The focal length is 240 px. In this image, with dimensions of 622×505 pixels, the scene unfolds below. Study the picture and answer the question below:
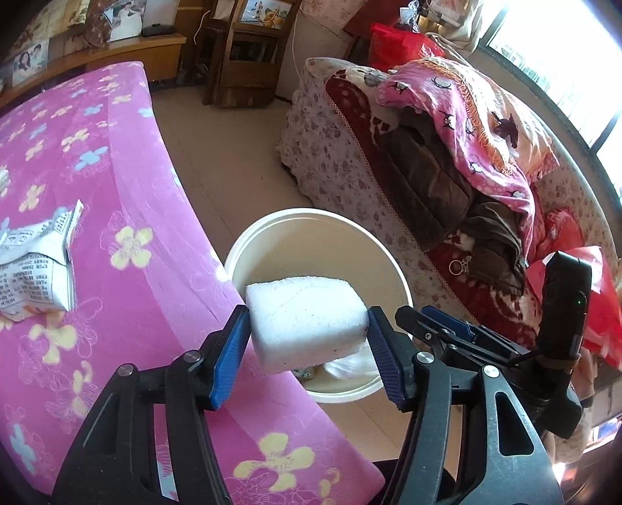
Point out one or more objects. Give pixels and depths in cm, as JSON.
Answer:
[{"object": "pink flowered tablecloth", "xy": [128, 163], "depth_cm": 17.9}, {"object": "white foam block", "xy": [306, 322], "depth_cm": 11.3}]

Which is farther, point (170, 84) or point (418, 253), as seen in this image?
point (170, 84)

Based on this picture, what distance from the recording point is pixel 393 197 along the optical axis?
51.9 centimetres

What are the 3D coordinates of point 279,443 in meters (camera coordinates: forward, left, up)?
(0.113, 0.018, -0.117)

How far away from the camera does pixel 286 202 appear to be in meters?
0.86

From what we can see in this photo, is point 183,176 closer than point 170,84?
Yes

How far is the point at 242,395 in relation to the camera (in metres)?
0.12

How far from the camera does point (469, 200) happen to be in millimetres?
458

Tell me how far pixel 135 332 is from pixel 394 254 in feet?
2.01

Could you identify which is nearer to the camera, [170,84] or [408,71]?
[408,71]

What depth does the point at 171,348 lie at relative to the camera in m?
0.12

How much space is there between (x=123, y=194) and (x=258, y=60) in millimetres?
1422

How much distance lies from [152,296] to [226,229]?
1.985 feet

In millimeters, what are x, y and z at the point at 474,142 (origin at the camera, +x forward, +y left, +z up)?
(445, -415, 280)

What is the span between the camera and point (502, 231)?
393mm

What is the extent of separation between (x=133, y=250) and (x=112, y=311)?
0.05 meters

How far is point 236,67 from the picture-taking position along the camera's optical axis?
0.90 metres

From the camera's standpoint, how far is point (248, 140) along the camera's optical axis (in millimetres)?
998
